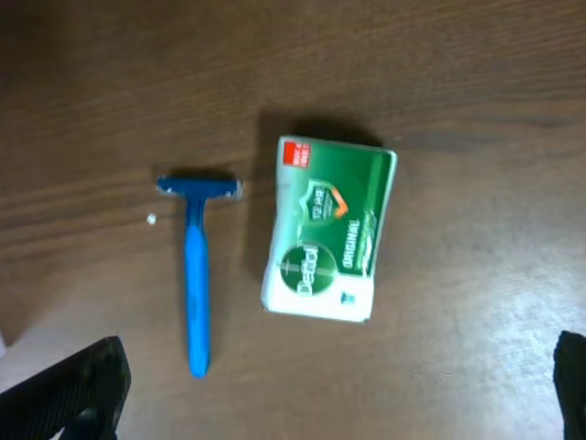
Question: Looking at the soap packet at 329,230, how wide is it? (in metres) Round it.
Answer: 0.05 metres

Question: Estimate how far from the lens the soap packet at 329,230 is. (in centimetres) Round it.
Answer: 20 centimetres

